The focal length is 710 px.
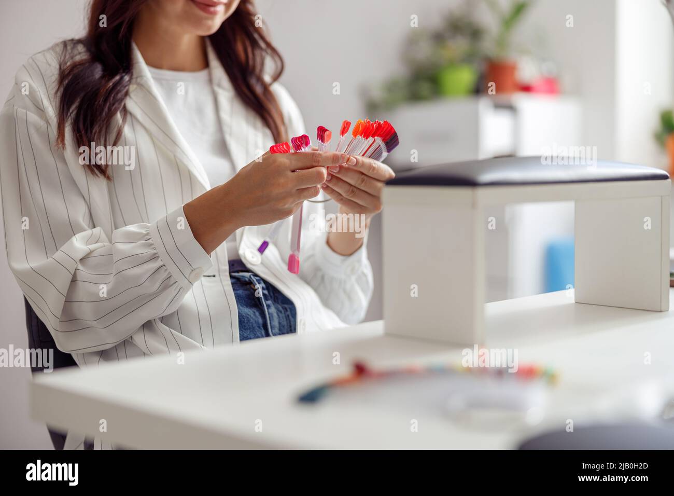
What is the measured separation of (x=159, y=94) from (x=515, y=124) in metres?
1.94

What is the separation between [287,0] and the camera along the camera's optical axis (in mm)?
2258

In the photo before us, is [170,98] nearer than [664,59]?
Yes

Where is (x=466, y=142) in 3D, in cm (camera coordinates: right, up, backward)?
(49, 40, -268)

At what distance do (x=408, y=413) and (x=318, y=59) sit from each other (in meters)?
2.13

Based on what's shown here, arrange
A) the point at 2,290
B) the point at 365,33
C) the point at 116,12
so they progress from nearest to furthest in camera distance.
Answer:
the point at 116,12 → the point at 2,290 → the point at 365,33

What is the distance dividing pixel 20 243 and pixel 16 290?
1.71ft

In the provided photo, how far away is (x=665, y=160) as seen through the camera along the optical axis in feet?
10.0

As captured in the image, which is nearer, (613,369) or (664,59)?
(613,369)

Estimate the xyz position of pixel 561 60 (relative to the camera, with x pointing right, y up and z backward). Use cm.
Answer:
(100, 84, -315)

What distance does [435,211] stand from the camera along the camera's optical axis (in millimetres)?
662

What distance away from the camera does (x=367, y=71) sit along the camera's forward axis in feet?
8.92

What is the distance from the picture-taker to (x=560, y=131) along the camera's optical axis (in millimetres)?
2980

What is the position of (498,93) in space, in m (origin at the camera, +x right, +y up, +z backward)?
(0.66, 0.63, -2.88)

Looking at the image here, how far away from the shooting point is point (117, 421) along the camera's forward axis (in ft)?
1.57

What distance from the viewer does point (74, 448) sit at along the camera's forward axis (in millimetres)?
1012

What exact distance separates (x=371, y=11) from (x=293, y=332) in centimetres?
184

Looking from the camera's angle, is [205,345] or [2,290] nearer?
[205,345]

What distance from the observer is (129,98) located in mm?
1138

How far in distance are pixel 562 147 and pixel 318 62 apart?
1179mm

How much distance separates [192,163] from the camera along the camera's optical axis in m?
1.13

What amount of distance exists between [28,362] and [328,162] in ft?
3.01

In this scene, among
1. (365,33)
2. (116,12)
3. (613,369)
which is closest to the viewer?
(613,369)
